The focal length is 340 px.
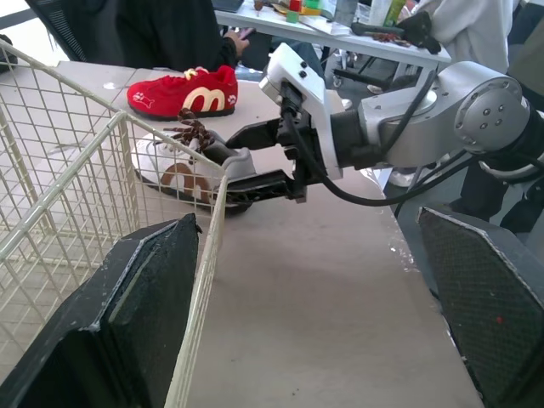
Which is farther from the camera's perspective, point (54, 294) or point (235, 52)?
point (235, 52)

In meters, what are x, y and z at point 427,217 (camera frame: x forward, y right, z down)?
(0.096, 0.044, 0.004)

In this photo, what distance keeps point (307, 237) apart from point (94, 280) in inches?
11.60

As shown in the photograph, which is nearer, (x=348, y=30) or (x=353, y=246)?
(x=353, y=246)

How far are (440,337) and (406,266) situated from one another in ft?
0.25

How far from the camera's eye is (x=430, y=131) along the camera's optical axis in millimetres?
248

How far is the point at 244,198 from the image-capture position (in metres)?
0.31

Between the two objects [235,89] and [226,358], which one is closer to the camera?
[226,358]

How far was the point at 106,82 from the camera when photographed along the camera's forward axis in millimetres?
583

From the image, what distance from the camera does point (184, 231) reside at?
0.282ft

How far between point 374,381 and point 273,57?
9.76 inches

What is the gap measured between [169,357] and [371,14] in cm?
149.6

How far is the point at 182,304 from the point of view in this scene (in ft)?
0.27

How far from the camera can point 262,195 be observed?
30.4cm

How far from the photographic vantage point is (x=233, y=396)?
0.735 feet

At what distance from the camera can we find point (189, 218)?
0.295ft

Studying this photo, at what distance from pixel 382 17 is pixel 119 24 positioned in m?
0.98

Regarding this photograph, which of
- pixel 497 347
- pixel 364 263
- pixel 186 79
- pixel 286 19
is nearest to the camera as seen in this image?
pixel 497 347

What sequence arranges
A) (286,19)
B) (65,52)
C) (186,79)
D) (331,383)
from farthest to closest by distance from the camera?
(286,19) > (65,52) > (186,79) > (331,383)

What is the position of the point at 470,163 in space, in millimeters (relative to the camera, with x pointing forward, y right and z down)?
(288, 169, -34)

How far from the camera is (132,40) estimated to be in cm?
81.7

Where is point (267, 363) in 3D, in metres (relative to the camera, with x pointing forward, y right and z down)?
(0.243, -0.005, 0.116)

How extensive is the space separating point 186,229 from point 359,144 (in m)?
0.21
